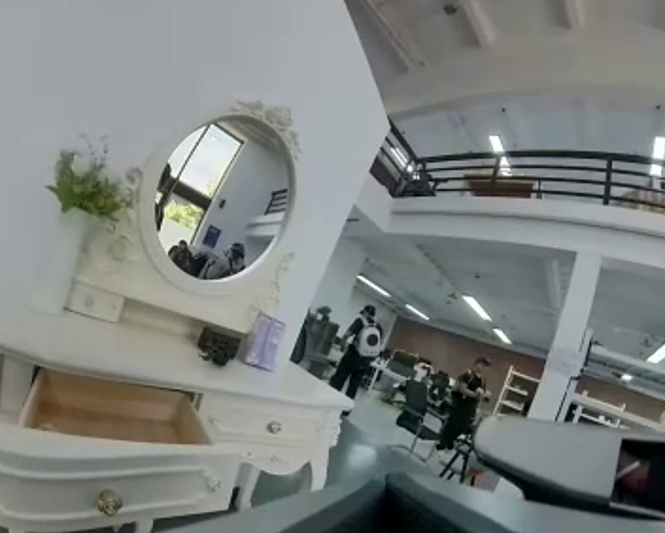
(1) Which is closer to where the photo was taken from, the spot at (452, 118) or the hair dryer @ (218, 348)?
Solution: The hair dryer @ (218, 348) is nearer the lens.
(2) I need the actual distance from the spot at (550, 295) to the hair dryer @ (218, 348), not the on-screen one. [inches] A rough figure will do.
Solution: They're about 156 in apart.
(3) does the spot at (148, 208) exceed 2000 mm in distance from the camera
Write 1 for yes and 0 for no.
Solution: 0
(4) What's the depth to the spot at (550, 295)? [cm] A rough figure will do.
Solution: Its depth is about 310 cm.
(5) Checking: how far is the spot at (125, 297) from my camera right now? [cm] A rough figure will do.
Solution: The camera is 69 cm from the spot at (125, 297).
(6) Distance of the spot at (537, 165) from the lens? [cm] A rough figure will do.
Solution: 288 cm or so.
